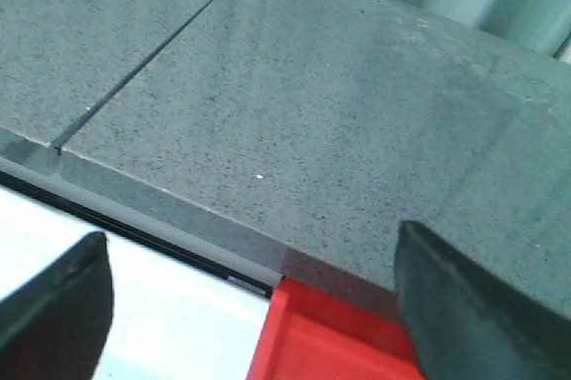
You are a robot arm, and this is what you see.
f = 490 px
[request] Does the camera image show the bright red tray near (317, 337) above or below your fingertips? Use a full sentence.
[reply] In the camera image, the bright red tray near (317, 337) is below the fingertips.
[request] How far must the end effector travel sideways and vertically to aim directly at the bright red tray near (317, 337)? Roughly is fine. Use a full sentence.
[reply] Getting the TCP in line with the bright red tray near (317, 337) takes 6 centimeters right and 27 centimeters down.
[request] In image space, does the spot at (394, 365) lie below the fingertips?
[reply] Yes.
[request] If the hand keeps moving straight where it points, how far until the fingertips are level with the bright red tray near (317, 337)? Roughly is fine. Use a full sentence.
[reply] Looking down the gripper's axis, the fingertips are behind the bright red tray near (317, 337) by 26 centimeters.
